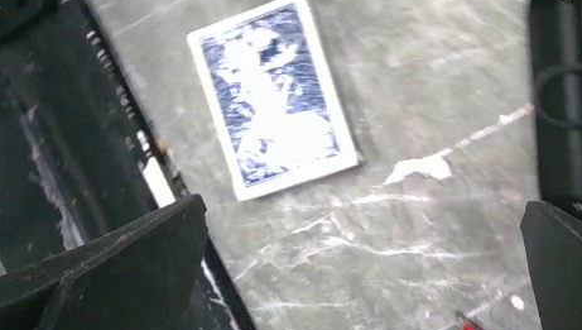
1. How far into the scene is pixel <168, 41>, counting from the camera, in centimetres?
32
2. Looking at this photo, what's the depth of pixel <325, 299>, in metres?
0.30
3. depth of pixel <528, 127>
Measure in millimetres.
256
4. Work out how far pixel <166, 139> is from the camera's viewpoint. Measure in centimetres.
32
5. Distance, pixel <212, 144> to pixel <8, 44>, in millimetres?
141
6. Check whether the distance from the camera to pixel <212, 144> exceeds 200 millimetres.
Yes.
